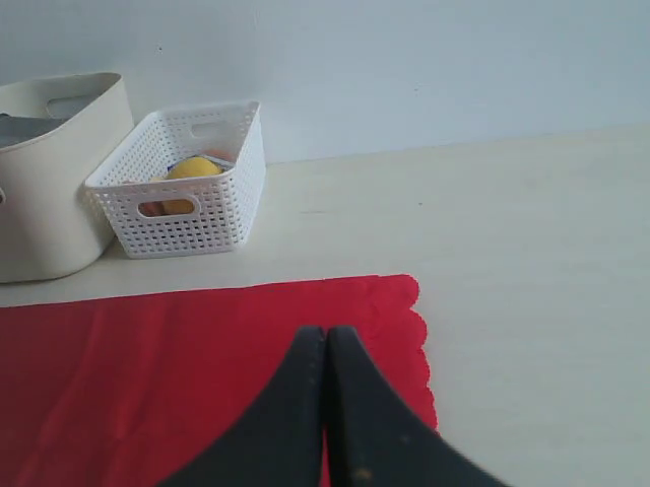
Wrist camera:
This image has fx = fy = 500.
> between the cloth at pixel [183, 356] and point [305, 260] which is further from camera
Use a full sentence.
Given the cloth at pixel [183, 356] and point [305, 260], the farther one from the lens is point [305, 260].
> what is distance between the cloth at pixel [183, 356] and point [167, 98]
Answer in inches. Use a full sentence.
The actual distance between the cloth at pixel [183, 356] and point [167, 98] is close to 15.1 inches.
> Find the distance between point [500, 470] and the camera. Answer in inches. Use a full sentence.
The depth of point [500, 470] is 11.3 inches.
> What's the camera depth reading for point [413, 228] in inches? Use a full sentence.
The distance between the lens and point [413, 228] is 20.0 inches.
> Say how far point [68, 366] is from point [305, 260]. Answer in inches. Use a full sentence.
A straight line from point [68, 366] to point [305, 260] would be 8.5 inches long.
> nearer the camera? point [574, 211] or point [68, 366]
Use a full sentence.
Of the two, point [574, 211] and point [68, 366], the one nearest the camera is point [68, 366].
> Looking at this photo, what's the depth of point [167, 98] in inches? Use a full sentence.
Seen from the camera, point [167, 98] lies at a depth of 25.4 inches.
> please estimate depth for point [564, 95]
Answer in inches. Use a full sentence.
From where the picture was taken, point [564, 95] is about 25.1 inches away.
